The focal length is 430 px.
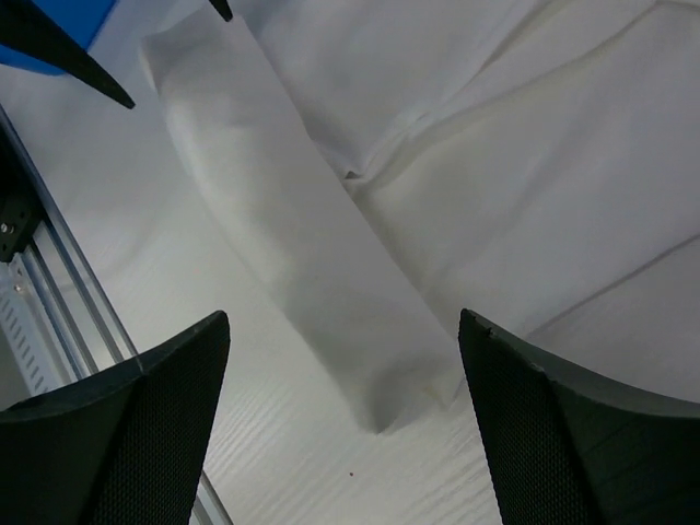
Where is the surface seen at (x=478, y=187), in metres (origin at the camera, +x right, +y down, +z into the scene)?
(0.059, -0.034, 0.193)

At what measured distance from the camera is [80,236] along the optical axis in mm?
345

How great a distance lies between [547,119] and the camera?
7.06 inches

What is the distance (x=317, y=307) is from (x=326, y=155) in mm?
87

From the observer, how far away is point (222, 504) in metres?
0.263

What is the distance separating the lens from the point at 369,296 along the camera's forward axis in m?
0.194

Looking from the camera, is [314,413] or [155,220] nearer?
[314,413]

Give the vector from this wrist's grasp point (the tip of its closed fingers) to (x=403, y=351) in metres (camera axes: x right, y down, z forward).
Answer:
(0.026, 0.018, 0.040)

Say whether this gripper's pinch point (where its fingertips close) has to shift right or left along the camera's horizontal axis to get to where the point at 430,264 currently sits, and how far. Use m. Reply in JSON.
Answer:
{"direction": "right", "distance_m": 0.041}

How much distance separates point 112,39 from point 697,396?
16.66 inches

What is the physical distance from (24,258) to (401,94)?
370mm

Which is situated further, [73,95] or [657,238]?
[73,95]

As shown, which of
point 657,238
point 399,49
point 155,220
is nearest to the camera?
point 657,238

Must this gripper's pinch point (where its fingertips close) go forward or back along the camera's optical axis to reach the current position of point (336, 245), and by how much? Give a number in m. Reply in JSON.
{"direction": "forward", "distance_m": 0.051}

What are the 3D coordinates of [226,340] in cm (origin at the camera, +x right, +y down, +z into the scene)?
(-4.2, 2.7, 14.8)

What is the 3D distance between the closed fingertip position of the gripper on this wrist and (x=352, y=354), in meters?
0.048

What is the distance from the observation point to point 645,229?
0.532ft

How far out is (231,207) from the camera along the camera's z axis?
200mm

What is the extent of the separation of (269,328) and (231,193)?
0.087 m

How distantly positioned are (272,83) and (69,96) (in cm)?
24.0

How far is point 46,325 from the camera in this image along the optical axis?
357 millimetres

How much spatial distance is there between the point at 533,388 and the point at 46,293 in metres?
0.403

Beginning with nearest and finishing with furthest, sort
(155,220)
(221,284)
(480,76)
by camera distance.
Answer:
(480,76) < (221,284) < (155,220)

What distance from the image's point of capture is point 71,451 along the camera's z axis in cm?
6.6

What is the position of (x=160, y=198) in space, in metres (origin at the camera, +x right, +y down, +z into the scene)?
(-0.132, -0.046, 0.299)

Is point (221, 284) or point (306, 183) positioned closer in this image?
point (306, 183)

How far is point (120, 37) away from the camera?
1.072 ft
